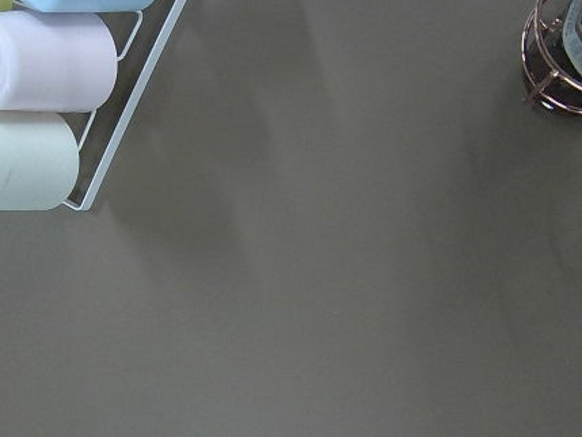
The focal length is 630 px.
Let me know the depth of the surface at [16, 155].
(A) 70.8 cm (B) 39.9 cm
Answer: (B) 39.9 cm
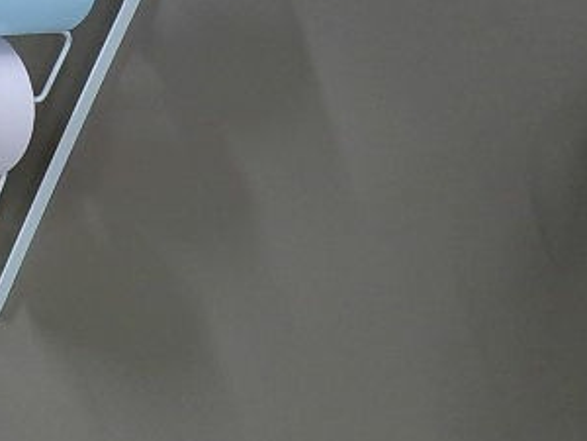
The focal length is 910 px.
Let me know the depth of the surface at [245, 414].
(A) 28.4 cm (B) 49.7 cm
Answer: (B) 49.7 cm
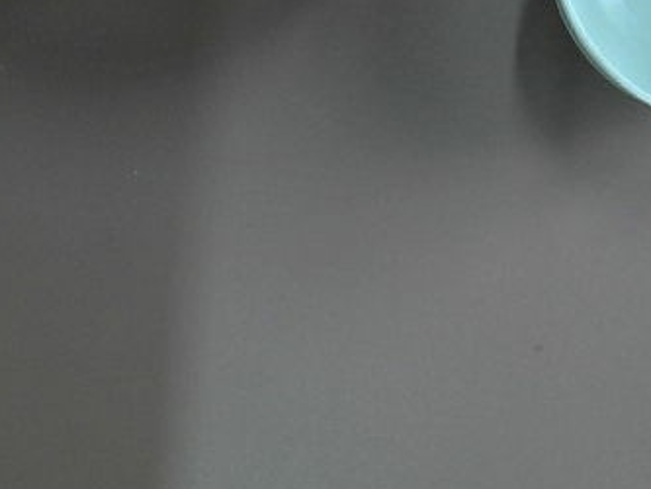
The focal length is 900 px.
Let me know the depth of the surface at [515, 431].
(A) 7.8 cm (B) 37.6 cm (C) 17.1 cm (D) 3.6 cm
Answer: (B) 37.6 cm
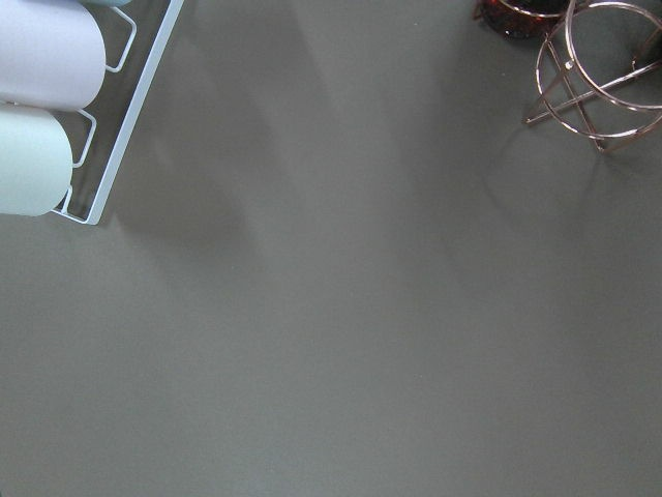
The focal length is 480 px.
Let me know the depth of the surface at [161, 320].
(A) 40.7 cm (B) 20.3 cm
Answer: (A) 40.7 cm
